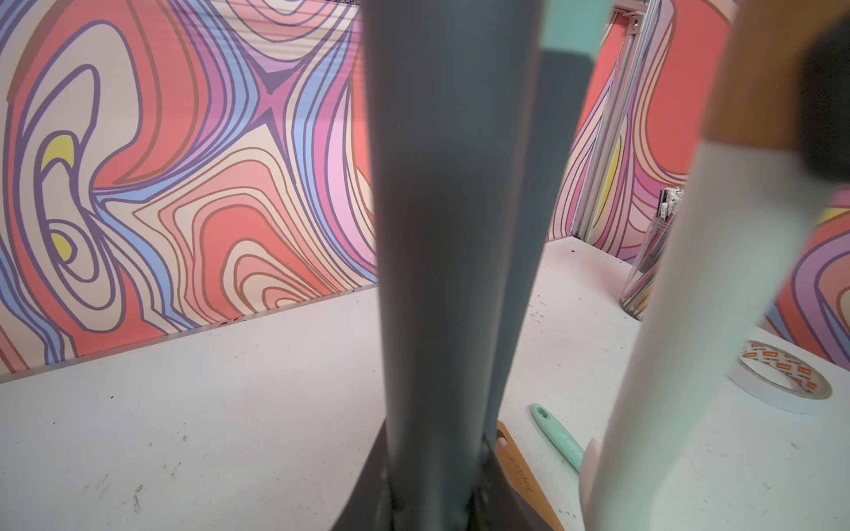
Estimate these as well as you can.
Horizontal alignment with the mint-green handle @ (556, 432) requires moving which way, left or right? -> right
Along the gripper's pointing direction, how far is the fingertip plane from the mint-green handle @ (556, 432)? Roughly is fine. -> 14 centimeters
